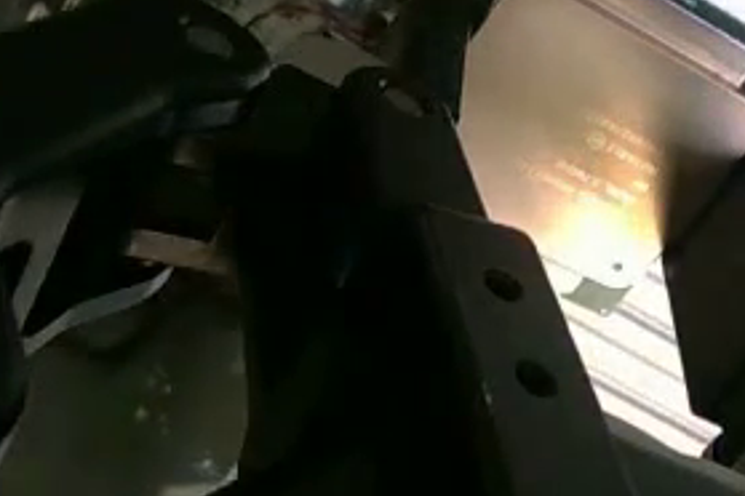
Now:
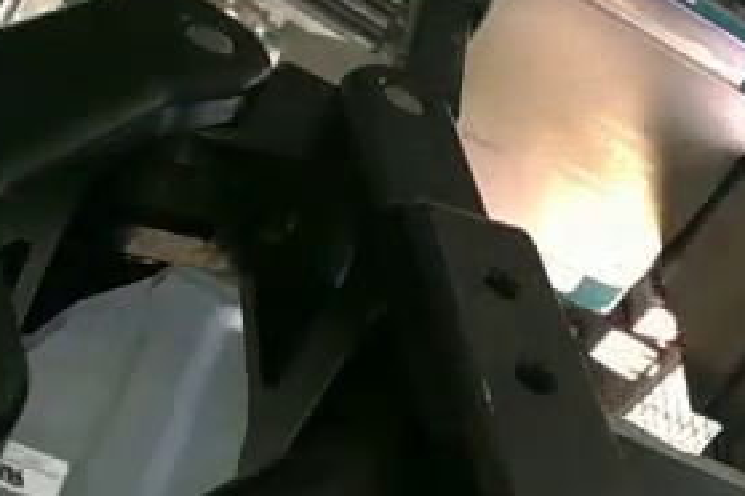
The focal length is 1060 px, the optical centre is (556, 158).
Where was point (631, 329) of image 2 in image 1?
hidden
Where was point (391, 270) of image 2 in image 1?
on the gripper
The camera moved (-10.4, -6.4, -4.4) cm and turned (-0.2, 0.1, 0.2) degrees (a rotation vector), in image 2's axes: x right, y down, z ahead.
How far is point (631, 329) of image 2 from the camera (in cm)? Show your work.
In image 1: hidden, so can't triangulate
Estimated depth ~ 40.8 cm
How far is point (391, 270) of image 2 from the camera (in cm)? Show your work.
In image 1: it moves with the camera, so can't triangulate
Estimated depth ~ 8.8 cm
